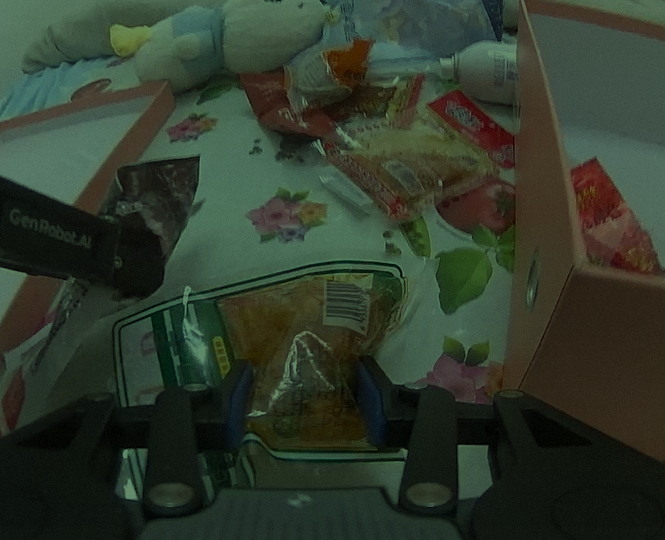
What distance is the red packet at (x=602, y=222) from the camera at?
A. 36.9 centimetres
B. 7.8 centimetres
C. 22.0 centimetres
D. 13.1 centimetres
C
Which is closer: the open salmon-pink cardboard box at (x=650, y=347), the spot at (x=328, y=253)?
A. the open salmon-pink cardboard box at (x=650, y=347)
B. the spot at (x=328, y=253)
A
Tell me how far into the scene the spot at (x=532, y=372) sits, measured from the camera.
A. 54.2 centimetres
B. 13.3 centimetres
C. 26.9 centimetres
B
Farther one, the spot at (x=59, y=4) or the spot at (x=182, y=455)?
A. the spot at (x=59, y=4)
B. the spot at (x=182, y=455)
A
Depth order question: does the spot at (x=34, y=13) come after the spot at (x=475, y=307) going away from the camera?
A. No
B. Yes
B
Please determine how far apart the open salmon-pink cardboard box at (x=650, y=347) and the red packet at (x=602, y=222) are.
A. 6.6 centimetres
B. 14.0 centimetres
B
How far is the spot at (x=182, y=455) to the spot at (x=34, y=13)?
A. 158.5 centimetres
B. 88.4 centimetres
A
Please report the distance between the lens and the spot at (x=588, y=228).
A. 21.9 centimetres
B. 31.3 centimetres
A
